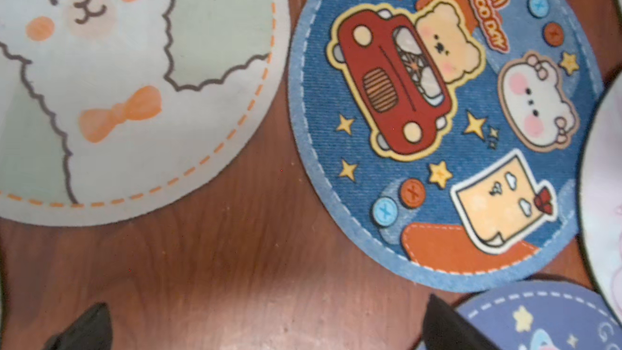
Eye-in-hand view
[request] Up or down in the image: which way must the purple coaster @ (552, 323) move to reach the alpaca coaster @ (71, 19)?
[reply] Up.
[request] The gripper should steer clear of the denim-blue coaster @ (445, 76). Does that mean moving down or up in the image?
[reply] Down.
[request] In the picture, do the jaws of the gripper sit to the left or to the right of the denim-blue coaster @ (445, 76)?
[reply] Left.
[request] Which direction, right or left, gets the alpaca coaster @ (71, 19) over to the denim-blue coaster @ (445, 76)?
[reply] Right.
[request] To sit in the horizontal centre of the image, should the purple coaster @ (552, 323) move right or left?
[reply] Left.
